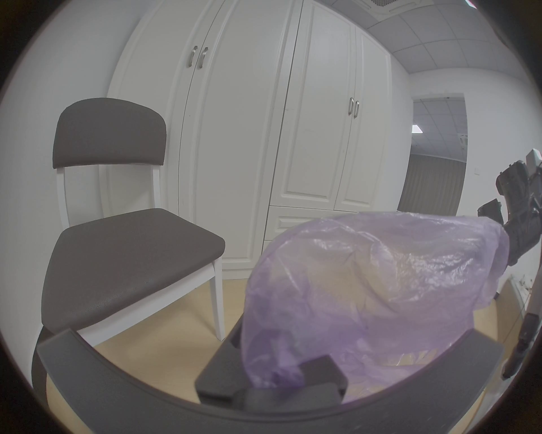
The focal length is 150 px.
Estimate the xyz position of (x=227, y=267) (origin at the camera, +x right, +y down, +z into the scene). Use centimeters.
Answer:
(-22.8, 26.3, 73.9)

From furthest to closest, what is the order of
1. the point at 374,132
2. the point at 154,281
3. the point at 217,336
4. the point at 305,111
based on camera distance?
the point at 374,132, the point at 305,111, the point at 217,336, the point at 154,281

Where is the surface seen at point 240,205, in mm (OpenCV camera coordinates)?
(-136, -52, 638)

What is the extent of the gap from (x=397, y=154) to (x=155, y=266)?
2.681 meters

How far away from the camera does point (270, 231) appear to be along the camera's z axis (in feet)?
2.399

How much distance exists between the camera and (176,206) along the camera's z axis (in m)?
0.551

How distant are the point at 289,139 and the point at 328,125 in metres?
0.238

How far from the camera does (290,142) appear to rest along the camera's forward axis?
0.606 m

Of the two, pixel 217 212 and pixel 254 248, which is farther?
pixel 254 248

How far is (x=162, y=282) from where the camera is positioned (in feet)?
0.605

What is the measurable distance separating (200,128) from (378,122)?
1034 millimetres

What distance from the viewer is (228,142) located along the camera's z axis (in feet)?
1.741

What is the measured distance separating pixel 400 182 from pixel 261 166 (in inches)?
96.88

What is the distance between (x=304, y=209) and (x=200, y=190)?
50.6 cm

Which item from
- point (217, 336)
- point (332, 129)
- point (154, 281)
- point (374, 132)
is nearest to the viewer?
point (154, 281)

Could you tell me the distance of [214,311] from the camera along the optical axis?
15.24 inches

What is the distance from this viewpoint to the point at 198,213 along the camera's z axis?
0.593 metres

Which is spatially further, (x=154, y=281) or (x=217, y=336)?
(x=217, y=336)

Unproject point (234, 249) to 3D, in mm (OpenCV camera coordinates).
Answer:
(-180, 159, 708)

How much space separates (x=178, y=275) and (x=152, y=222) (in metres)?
0.232

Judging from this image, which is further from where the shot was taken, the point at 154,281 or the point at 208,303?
the point at 208,303

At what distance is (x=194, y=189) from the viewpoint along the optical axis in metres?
0.553

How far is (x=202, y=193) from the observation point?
0.569m
